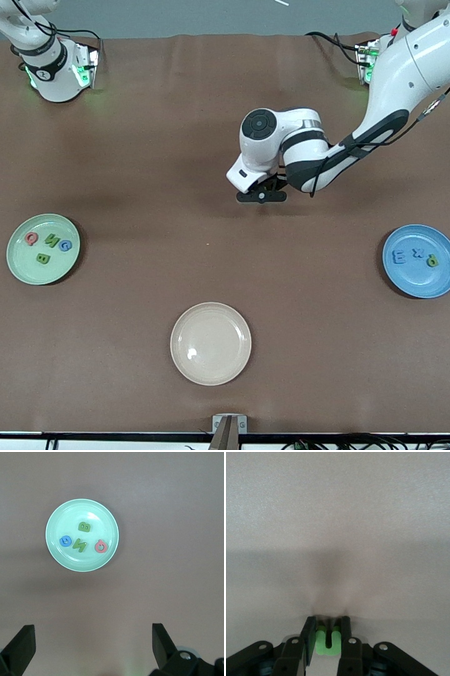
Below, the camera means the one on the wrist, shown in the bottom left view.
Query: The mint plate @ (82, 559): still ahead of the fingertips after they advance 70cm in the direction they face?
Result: no
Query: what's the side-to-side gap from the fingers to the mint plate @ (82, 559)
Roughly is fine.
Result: 5cm left
